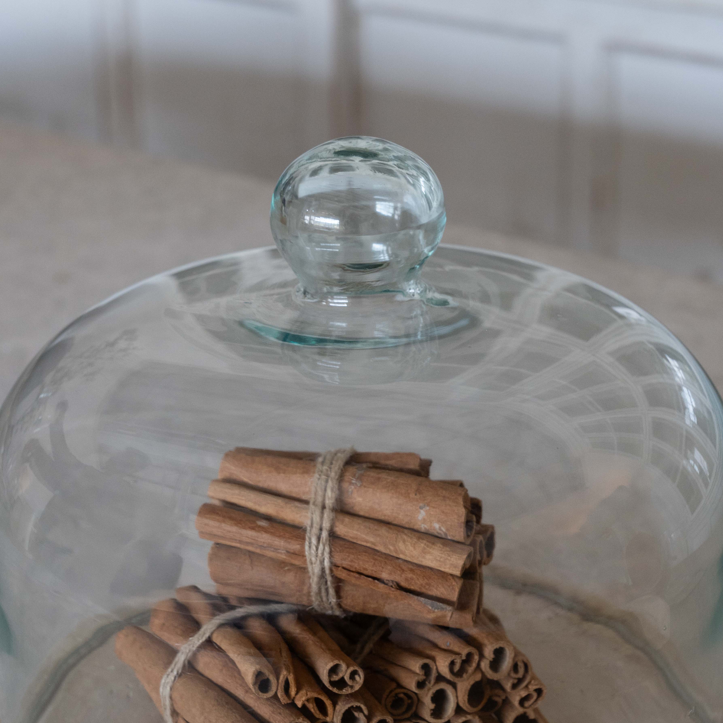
**Distance, the round glass knob located at 358,217 to the cinnamon stick located at 351,527? Use m. Answer in JSON.**
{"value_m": 0.085}

**Does the width of the round glass knob exceed 0.07 metres? Answer in JSON.**
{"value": false}

**what depth is the round glass knob at
Use m. Answer in JSON.**
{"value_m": 0.396}

**How wide is the bundle of cinnamon stick located at 369,538 where the fingers would close on it? Use m. Answer in JSON.**
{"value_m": 0.042}

**what length is the cinnamon stick located at 351,527
Use m. Answer in JSON.**
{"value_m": 0.075}

**What's the physical length of the bundle of cinnamon stick located at 369,538? Use m. Answer in JSON.**
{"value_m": 0.081}

**Tell me the distance from the viewpoint to the cinnamon stick located at 351,527. Use m. Answer in JSON.**
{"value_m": 0.410}

